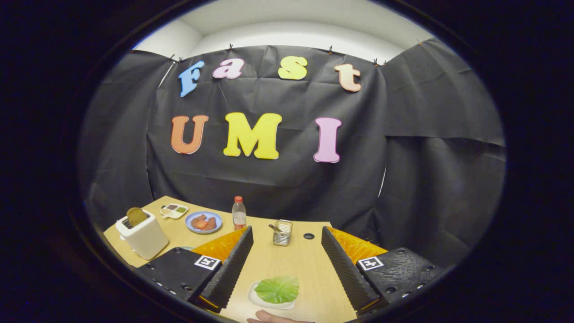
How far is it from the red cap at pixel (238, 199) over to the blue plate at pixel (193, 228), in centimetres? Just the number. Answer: 31.8
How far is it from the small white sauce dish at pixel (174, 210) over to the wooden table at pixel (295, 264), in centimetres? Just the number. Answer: 72.7
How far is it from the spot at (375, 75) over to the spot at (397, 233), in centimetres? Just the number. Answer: 126.1
